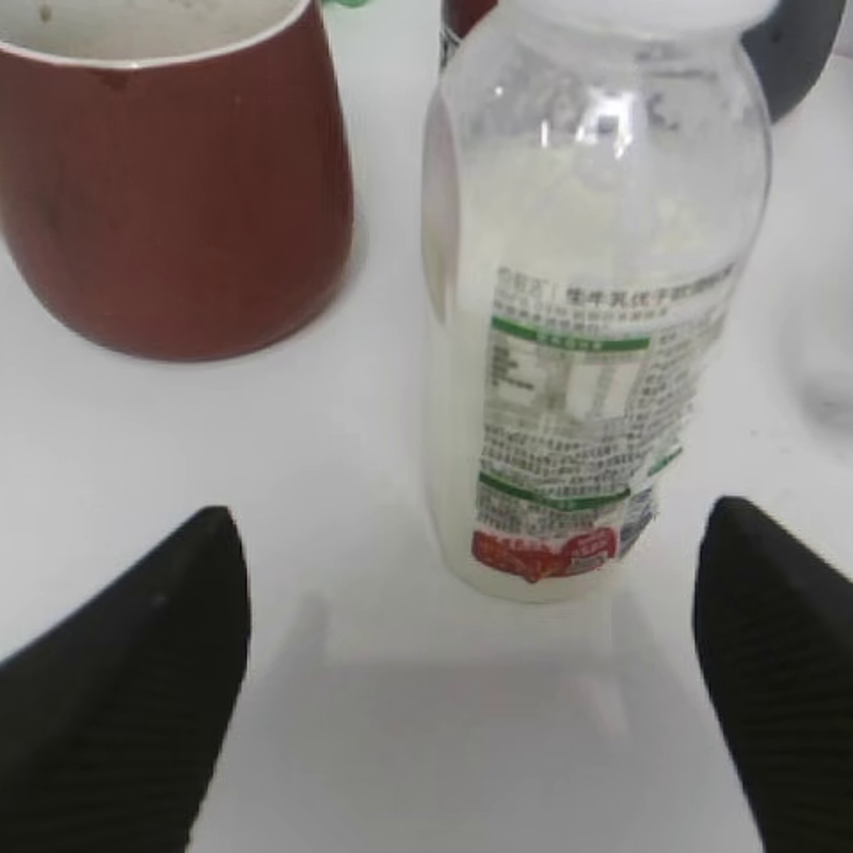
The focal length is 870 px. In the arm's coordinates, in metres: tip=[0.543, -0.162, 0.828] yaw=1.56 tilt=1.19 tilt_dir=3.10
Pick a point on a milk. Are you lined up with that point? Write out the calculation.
Milk: pixel (590, 302)
Going straight down, the gripper lands at: (452, 755)
Gap right in the picture ~ 0.015 m
Gap up in the picture ~ 0.029 m
Picture right, in the arm's axes = (cos(yaw), sin(yaw)) = (cos(1.56), sin(1.56)) = (0.011, 1.000)
Picture up, in the arm's axes = (-sin(yaw), cos(yaw)) = (-1.000, 0.011)
Move = gap right * picture right + gap up * picture up = 0.015 * (0.011, 1.000) + 0.029 * (-1.000, 0.011) = (-0.029, 0.015) m
Goal = tip + move = (0.543, -0.162) + (-0.029, 0.015) = (0.514, -0.147) m
Distance to move = sqrt((-0.029)**2 + 0.015**2) = 0.033 m
Lined up (within 0.02 m)? 0.033 >= 0.02, so no
